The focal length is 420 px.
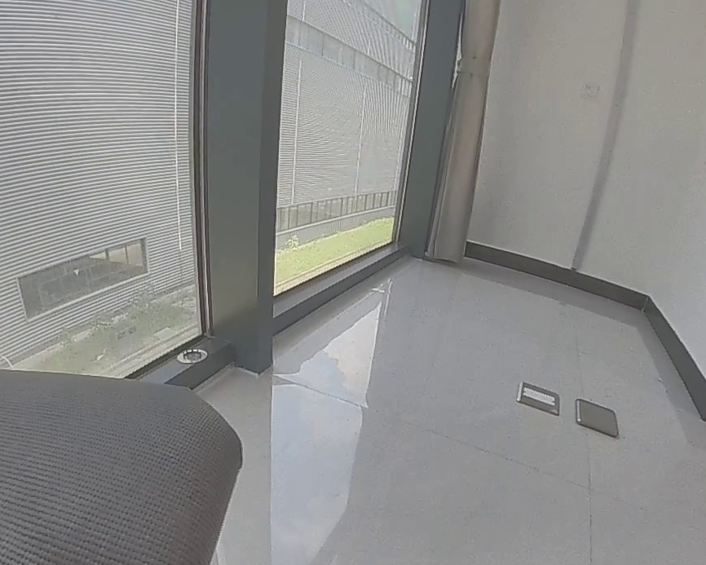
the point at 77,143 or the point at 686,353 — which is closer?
the point at 77,143

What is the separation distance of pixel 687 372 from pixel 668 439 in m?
0.542

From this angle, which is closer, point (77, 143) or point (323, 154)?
point (77, 143)

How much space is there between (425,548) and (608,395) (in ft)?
2.771

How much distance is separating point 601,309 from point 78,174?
2.092 metres

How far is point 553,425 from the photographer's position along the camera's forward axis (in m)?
0.906

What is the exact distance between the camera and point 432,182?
218.9cm

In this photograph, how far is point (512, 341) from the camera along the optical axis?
1.348 meters

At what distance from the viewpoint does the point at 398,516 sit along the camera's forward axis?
0.591 metres

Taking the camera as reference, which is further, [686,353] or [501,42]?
[501,42]

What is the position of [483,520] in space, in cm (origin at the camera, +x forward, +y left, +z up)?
(60.0, -22.2, -37.6)

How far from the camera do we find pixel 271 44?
0.812 m

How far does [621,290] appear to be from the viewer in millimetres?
2113

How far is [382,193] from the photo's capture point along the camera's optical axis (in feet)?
6.643

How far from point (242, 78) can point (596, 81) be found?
6.490ft

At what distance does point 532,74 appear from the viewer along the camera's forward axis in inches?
83.77

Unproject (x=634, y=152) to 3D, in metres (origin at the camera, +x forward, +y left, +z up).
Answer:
(1.997, -1.416, 0.744)

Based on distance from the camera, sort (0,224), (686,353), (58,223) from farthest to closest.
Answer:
(686,353), (58,223), (0,224)

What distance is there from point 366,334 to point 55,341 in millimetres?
825

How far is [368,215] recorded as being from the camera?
1913mm

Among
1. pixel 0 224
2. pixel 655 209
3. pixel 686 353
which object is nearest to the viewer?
pixel 0 224

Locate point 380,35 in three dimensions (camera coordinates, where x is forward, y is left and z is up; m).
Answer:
(1.637, -0.113, 0.982)

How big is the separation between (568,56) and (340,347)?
200.4 cm
